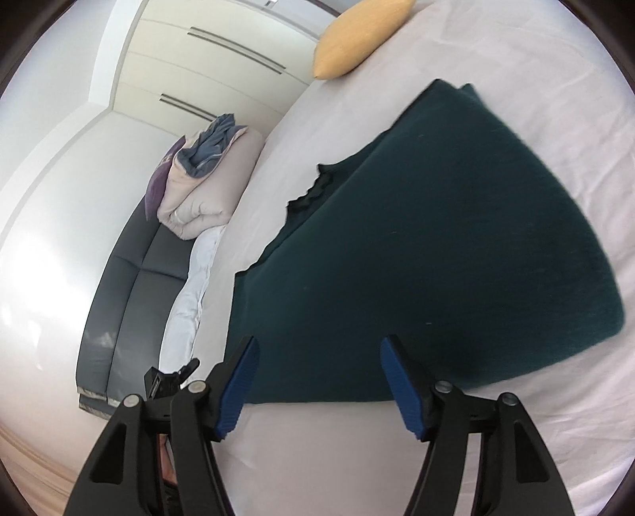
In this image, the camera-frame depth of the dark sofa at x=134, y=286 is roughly 1.191 m.
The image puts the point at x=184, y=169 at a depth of 0.954 m.
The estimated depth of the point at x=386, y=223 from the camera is 0.175 m.
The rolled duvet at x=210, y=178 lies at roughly 1.058 m from the camera.
